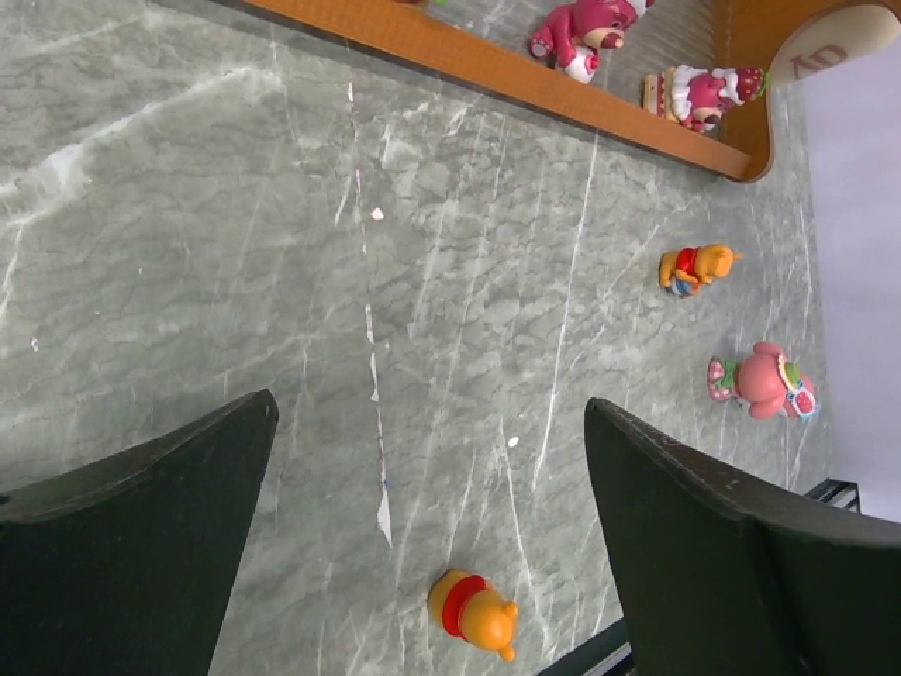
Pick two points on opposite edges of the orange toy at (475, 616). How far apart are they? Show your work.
Real size: about 2.6 cm
Endpoints: (465, 640), (490, 585)
Size in pixels = sqrt((490 - 465)^2 + (640 - 585)^2) = 60 px
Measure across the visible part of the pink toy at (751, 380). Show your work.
Real size: about 8.3 cm
Endpoints: (708, 380), (810, 380)
Size in pixels = 810 - 708 = 102 px
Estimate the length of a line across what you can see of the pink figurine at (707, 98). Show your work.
Real size: about 6.9 cm
Endpoints: (645, 96), (751, 100)
Size in pixels = sqrt((751 - 645)^2 + (100 - 96)^2) = 106 px
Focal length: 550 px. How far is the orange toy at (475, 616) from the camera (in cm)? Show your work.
Distance = focal length * real size / size in pixels = 550 * 2.6 / 60 = 23.8 cm
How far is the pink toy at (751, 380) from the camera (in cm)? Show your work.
Distance = focal length * real size / size in pixels = 550 * 8.3 / 102 = 44.8 cm
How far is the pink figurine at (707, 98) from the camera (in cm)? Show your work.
Distance = focal length * real size / size in pixels = 550 * 6.9 / 106 = 35.8 cm
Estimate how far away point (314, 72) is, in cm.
24.1
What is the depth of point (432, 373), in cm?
27.4
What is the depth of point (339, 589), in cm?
23.8
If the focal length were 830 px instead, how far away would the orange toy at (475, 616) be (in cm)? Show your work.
Distance = focal length * real size / size in pixels = 830 * 2.6 / 60 = 36.0 cm
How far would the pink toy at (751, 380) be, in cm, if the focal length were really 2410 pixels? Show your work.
Distance = focal length * real size / size in pixels = 2410 * 8.3 / 102 = 196.1 cm
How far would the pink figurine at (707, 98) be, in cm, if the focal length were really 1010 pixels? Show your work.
Distance = focal length * real size / size in pixels = 1010 * 6.9 / 106 = 65.7 cm
